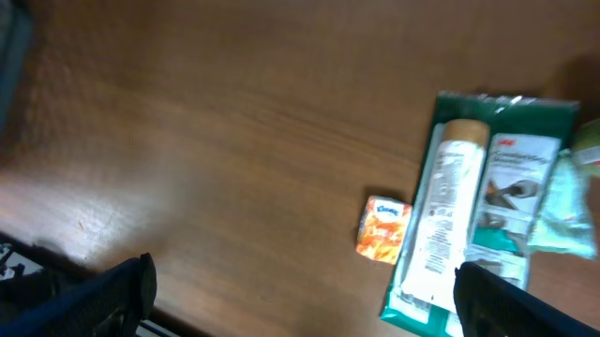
The lateral move that lines the hand up with the orange packet is 0.11 m to the right.
The z-distance from the camera to the orange packet is 0.38 m.
